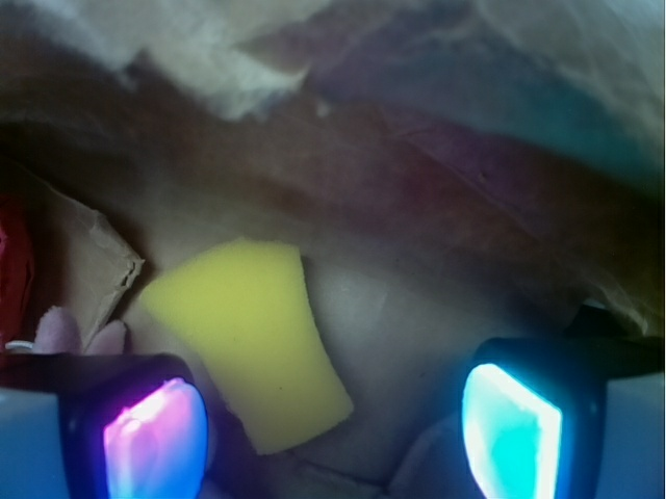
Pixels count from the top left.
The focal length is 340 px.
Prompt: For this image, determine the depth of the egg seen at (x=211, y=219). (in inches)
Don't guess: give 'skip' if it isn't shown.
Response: skip

